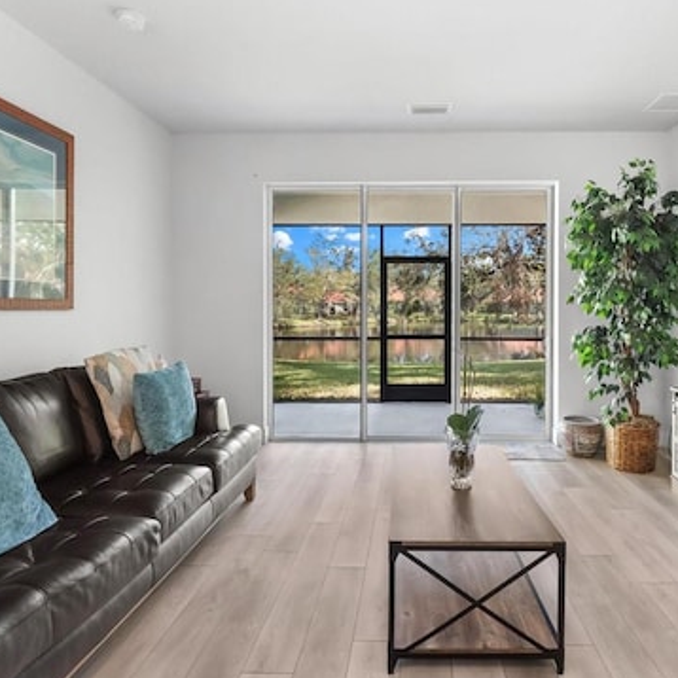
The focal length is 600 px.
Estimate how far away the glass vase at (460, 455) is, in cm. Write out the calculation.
Opposite edges: (454, 432), (454, 489)
Actual size ≈ 25.3 cm
Size in pixels = 489 - 432 = 57 px
Depth = focal length · actual size / size in pixels = 600 · 25.3 / 57 = 266.3 cm
